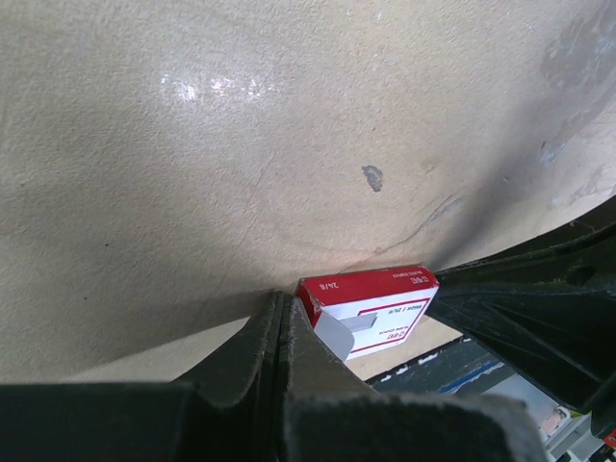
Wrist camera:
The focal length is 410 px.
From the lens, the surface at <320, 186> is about 0.128m away.
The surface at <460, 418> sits 0.032m from the camera.
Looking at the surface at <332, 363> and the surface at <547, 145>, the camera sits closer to the surface at <332, 363>.
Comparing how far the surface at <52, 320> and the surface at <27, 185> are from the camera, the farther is the surface at <52, 320>.
